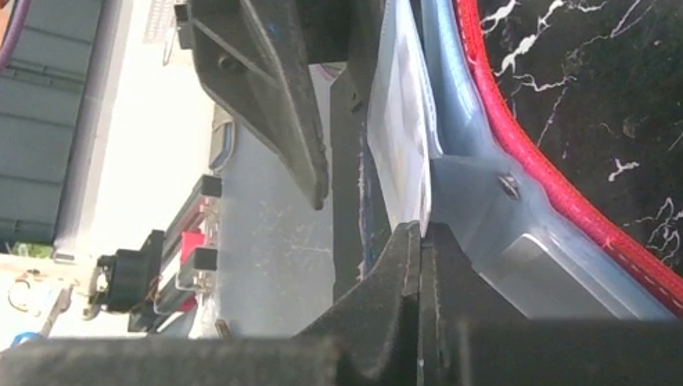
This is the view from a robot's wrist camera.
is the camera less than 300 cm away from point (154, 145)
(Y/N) Y
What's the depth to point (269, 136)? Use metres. approximately 0.195 m
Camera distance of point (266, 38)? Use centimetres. approximately 16.8 cm
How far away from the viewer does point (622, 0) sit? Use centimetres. approximately 24.9 cm
